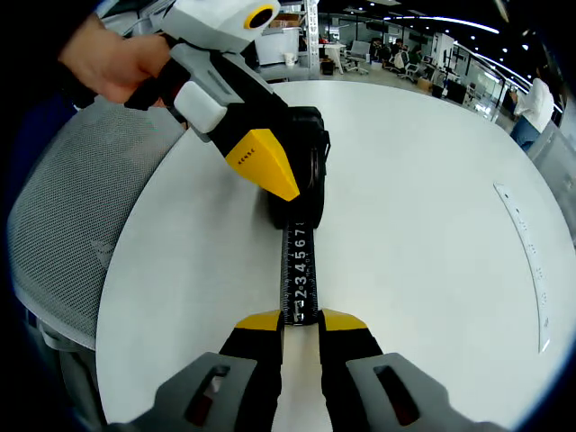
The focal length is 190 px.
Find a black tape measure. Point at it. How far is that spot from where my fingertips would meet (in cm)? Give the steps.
Where the fingertips would meet: at (300, 307), depth ≈ 12.5 cm
Black tape measure: at (299, 296), depth ≈ 11.5 cm
Ahead = object depth - fingertip depth = 11.5 - 12.5 = -1.0 cm
Right of the fingertips ≈ -0.1 cm
Down from the fingertips ≈ -1.3 cm
Distance = sqrt(ahead^2 + right^2 + down^2) = sqrt((-1.0)^2 + (-0.1)^2 + (-1.3)^2) = 1.6 cm
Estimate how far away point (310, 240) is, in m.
0.14
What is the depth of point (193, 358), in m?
0.10
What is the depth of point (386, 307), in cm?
11.9
